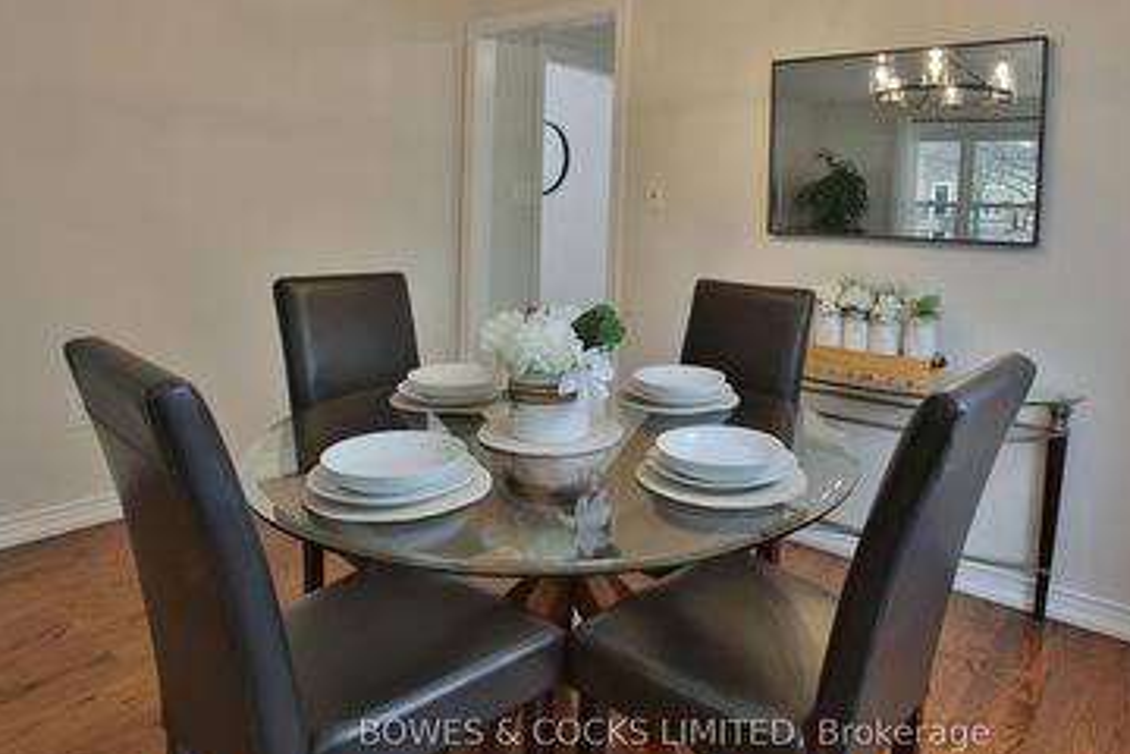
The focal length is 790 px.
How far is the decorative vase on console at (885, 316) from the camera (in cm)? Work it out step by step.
Endpoints: (887, 286), (883, 355)
True size ≈ 21.8 cm
Apparent size = √((887 - 883)² + (355 - 286)²) = 69 px
Depth = focal length × true size / apparent size = 790 × 21.8 / 69 = 249.6 cm
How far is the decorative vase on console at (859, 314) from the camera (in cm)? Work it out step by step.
Endpoints: (858, 279), (852, 349)
True size ≈ 22.5 cm
Apparent size = √((858 - 852)² + (349 - 279)²) = 70 px
Depth = focal length × true size / apparent size = 790 × 22.5 / 70 = 253.9 cm
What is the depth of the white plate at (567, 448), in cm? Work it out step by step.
Endpoints: (476, 436), (623, 437)
True size ≈ 30.2 cm
Apparent size = √((623 - 476)² + (437 - 436)²) = 147 px
Depth = focal length × true size / apparent size = 790 × 30.2 / 147 = 162.3 cm
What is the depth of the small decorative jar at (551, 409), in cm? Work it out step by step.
Endpoints: (507, 410), (594, 410)
True size ≈ 17.4 cm
Apparent size = 594 - 507 = 87 px
Depth = focal length × true size / apparent size = 790 × 17.4 / 87 = 158.0 cm
